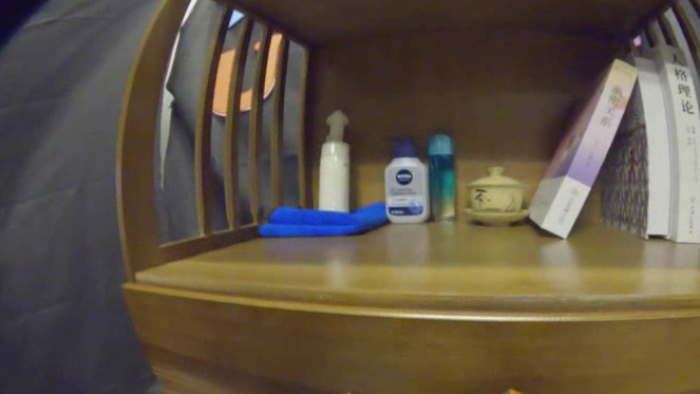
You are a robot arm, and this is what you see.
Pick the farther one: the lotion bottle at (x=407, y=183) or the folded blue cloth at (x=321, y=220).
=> lotion bottle
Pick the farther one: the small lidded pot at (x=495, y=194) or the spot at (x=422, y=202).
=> spot at (x=422, y=202)
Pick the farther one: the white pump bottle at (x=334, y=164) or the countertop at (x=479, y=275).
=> white pump bottle
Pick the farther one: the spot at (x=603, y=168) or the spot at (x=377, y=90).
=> spot at (x=377, y=90)
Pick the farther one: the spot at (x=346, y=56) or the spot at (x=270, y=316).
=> spot at (x=346, y=56)
